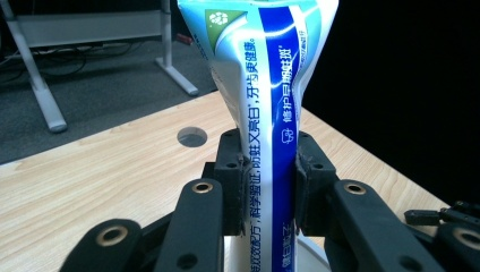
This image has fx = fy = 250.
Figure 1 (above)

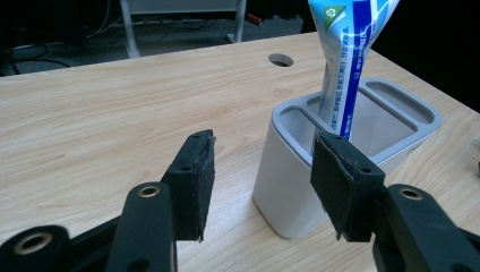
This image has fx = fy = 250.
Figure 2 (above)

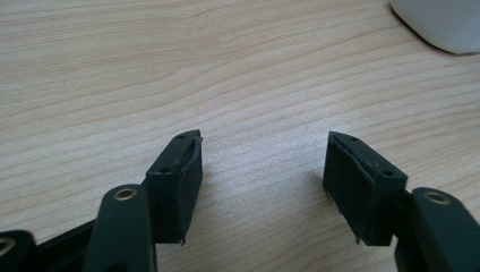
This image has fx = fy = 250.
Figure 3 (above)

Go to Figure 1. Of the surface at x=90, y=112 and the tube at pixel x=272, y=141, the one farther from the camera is the surface at x=90, y=112.
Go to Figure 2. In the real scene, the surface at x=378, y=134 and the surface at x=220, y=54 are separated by 32 centimeters, point to point.
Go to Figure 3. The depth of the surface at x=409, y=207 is 6 centimeters.
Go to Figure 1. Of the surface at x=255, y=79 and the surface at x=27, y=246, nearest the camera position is the surface at x=255, y=79.
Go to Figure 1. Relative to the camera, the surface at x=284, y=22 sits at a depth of 7 centimeters.
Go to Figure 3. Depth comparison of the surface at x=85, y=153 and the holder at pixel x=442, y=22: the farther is the holder at pixel x=442, y=22.
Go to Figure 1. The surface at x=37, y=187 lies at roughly 30 centimeters from the camera.
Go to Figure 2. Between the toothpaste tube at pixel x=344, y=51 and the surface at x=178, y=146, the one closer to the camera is the toothpaste tube at pixel x=344, y=51.
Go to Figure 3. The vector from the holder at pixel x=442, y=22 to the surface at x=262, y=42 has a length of 10 centimeters.
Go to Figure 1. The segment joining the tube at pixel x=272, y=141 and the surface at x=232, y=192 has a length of 2 centimeters.
